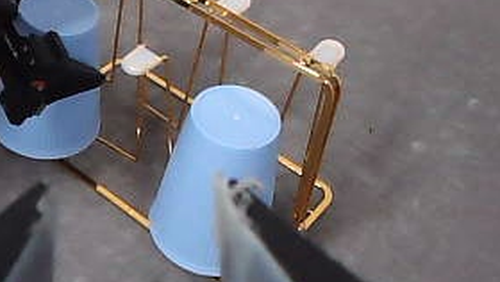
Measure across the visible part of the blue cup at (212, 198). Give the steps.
True span ≈ 12.4 cm
Opposite edges: (186, 268), (255, 91)
Apparent span = √((255 − 186)² + (268 − 91)²) = 190 px
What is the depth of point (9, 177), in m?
0.62
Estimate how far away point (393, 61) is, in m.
0.75
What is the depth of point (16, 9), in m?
0.50
